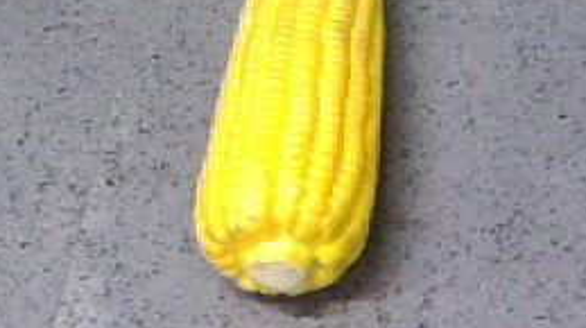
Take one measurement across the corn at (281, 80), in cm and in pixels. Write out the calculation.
True span ≈ 4.7 cm
Endpoints: (227, 71), (381, 99)
Span in the image = √((381 - 227)² + (99 - 71)²) = 157 px
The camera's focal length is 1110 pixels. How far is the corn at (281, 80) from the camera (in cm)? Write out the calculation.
Depth = focal length · true span / span in the image = 1110 · 4.7 / 157 = 33.2 cm
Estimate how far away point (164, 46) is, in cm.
40.6
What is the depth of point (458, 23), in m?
0.41
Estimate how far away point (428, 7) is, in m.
0.41
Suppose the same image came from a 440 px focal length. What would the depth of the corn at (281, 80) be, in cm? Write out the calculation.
Depth = focal length · true span / span in the image = 440 · 4.7 / 157 = 13.2 cm
